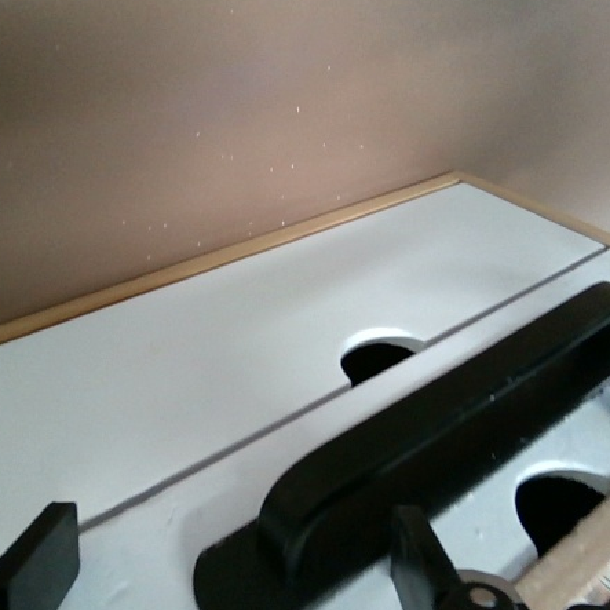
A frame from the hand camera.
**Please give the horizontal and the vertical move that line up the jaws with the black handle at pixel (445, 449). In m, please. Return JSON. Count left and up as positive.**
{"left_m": -0.067, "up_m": 0.018}

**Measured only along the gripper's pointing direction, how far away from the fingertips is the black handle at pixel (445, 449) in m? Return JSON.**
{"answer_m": 0.011}

